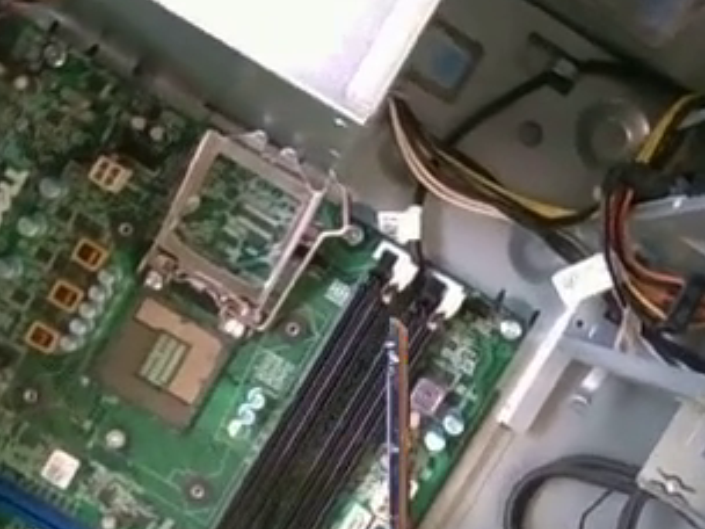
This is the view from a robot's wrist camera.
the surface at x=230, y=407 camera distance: 35.8 cm
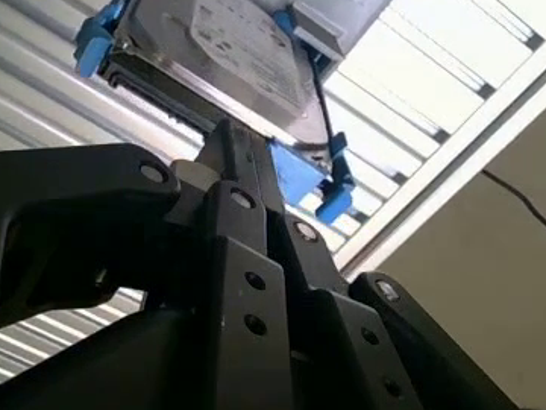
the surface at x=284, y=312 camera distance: 9.0 cm
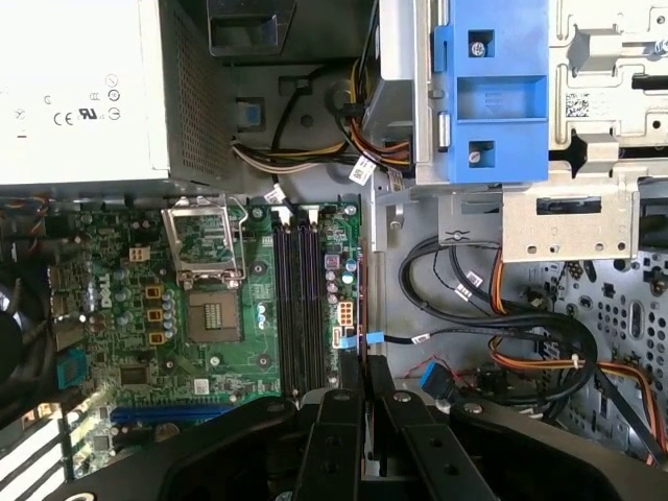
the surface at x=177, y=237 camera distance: 31.1 cm
